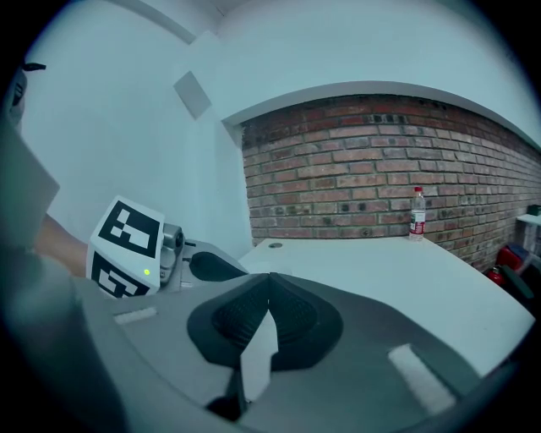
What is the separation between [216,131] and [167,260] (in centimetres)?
63.2

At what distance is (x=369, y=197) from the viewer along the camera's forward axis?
0.470 meters

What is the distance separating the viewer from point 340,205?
528mm

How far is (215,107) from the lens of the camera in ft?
1.679

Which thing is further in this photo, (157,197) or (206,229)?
(206,229)

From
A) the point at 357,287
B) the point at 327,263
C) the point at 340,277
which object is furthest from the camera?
the point at 327,263

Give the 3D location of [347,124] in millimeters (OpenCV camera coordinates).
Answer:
(349, -406, 457)

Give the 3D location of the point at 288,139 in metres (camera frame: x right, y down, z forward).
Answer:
(0.088, -0.367, 0.575)

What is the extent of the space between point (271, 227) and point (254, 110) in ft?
1.945

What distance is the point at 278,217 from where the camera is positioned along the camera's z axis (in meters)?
0.651

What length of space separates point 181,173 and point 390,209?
94.9 cm

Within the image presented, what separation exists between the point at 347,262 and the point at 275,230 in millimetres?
385

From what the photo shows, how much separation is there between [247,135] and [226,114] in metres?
0.169

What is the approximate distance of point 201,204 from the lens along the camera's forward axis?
0.582 m

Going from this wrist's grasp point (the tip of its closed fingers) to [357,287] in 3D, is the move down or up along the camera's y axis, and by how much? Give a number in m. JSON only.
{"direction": "down", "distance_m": 0.122}

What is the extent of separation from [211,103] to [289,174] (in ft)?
1.809

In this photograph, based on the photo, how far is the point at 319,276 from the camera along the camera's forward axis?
322mm

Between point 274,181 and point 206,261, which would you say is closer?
point 206,261

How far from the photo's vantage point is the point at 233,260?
18.4 cm

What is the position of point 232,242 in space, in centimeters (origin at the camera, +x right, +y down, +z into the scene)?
(-18.9, 14.0, 61.3)

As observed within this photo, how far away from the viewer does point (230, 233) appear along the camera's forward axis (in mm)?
600

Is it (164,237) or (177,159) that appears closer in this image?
(164,237)

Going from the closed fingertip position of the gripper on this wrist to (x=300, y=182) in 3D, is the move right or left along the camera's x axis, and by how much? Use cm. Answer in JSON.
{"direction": "right", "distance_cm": 14.7}

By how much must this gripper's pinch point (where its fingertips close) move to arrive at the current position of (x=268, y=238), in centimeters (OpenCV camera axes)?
(-0.7, 7.8, 58.5)

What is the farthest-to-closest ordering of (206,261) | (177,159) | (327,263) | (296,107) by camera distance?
(296,107)
(177,159)
(327,263)
(206,261)

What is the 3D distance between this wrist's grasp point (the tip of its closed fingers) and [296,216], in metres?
0.526

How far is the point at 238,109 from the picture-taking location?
19.33 inches
